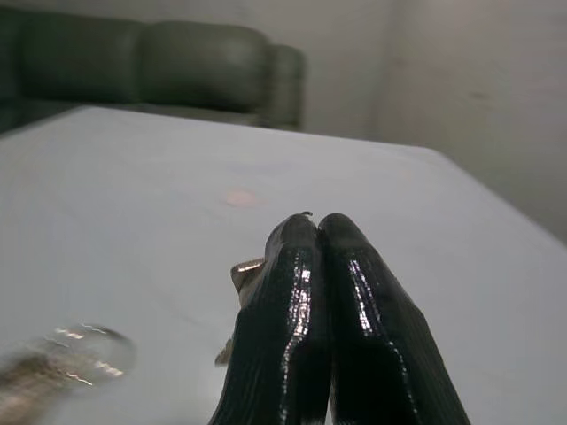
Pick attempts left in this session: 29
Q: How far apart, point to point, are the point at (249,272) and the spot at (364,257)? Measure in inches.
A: 1.7 inches.
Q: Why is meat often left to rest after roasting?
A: Resting lets the juices settle, so less of them runs out when the meat is cut.
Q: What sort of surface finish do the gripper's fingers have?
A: Glossy, with bright highlights
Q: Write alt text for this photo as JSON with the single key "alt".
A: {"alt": "Black gripper fingers over a white table, with a dark green padded seat blurred in the background"}
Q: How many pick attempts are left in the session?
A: There are 29 pick attempts left in the session.
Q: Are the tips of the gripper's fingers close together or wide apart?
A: Close together
